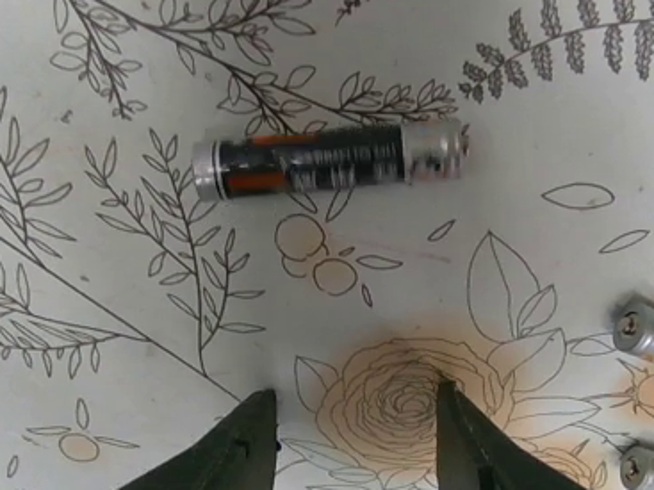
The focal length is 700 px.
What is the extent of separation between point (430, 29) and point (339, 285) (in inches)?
1.92

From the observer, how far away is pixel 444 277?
0.13 meters

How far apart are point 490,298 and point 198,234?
56 mm

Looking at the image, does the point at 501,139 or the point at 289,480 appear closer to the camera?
the point at 501,139

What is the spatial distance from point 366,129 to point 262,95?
1.7 centimetres

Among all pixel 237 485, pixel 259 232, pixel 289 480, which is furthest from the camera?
pixel 289 480

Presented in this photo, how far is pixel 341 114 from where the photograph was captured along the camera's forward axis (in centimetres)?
11.5

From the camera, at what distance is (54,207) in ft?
0.41

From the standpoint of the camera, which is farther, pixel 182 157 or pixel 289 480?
pixel 289 480

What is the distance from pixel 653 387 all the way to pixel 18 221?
12.9 cm

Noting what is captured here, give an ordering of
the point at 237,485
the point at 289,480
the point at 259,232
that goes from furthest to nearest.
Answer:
the point at 289,480 > the point at 259,232 > the point at 237,485

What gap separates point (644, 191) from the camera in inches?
4.70

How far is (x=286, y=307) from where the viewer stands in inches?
5.32

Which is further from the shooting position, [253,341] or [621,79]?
[253,341]

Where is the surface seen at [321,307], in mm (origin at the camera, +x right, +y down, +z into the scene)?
(-1, 12, 135)

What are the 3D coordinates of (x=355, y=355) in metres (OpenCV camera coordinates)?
(0.006, 0.022, 0.141)

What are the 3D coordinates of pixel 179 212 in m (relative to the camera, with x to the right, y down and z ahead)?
(-0.026, -0.005, 0.125)

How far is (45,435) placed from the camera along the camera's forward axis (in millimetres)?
157

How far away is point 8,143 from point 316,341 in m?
0.07

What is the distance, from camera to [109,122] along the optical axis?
117 millimetres

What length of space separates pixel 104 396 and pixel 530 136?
10.1 centimetres

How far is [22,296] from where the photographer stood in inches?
5.37

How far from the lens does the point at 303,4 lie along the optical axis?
106 millimetres
